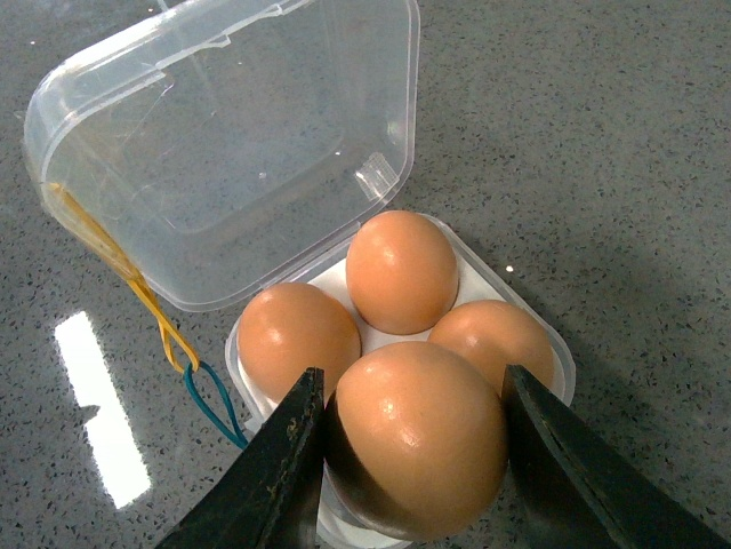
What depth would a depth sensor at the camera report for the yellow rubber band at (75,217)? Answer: 10.6 centimetres
